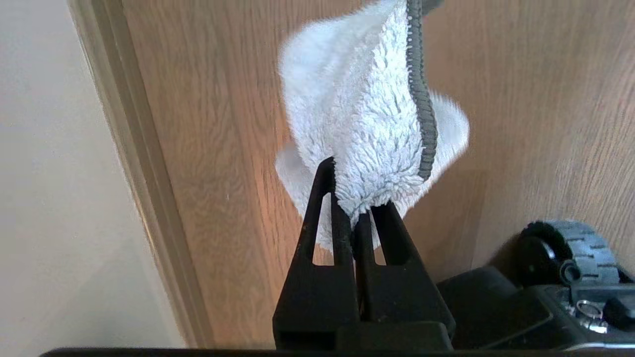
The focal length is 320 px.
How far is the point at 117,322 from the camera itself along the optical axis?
413 mm

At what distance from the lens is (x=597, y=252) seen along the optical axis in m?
0.420

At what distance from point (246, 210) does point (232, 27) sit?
0.887 feet

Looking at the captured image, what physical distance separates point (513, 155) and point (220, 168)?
1.452ft

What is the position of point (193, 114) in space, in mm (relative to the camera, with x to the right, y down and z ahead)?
(-174, -100, 461)

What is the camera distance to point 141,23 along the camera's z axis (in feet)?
1.345

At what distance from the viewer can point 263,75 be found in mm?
439

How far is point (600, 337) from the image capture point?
32.4cm

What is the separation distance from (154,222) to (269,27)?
31.2cm

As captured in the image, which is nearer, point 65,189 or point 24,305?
point 24,305

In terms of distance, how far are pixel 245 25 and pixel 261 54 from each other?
4.0cm

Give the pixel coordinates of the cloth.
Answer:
[367,124]

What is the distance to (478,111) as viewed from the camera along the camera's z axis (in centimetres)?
45.4

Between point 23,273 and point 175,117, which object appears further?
point 175,117

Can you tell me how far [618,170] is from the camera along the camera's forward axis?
486 mm

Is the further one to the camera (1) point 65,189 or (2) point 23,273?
(1) point 65,189

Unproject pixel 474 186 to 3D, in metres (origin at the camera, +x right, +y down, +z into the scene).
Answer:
(0.247, 0.003, 0.506)

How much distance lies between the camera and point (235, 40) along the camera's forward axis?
42.0 centimetres
